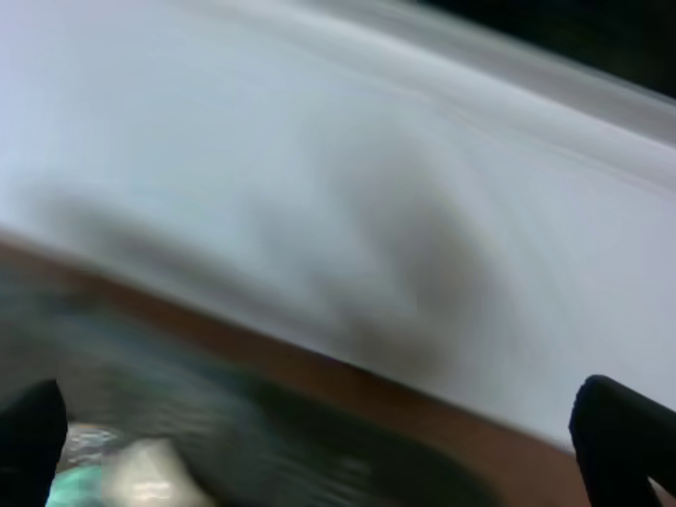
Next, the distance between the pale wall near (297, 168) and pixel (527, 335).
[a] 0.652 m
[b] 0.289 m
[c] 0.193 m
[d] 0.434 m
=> [c]
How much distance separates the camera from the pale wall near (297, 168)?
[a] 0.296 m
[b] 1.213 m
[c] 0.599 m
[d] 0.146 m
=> [a]
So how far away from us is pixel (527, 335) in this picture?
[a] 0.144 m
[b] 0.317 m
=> [b]
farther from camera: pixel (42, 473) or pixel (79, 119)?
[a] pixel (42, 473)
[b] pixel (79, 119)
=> [b]
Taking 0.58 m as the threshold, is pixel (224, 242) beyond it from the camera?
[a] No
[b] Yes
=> [a]
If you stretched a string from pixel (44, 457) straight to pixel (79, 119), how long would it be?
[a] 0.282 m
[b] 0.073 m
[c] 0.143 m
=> [a]
